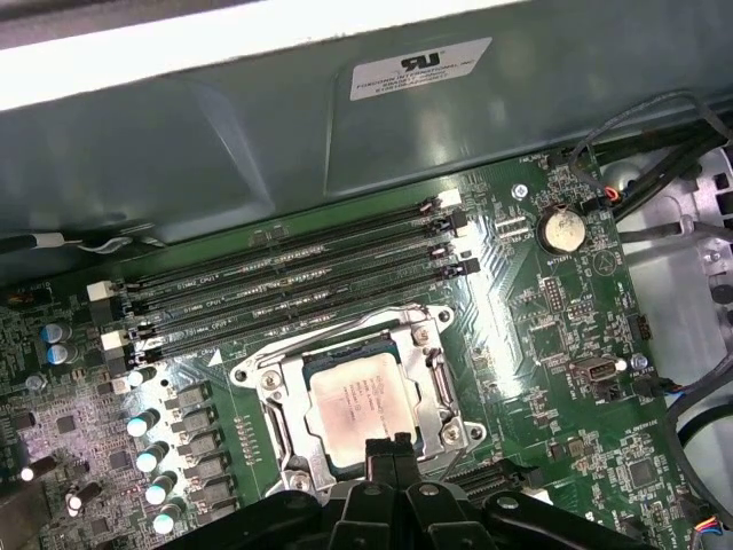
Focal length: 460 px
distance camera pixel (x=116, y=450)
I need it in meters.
0.191 m.
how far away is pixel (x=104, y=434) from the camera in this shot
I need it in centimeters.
19.1 cm.
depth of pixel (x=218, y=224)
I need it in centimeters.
19.7 cm.
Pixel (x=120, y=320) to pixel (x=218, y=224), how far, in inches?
2.2 in.
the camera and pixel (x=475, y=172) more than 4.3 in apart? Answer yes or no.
Yes.
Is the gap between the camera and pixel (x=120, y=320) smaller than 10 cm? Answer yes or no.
No.
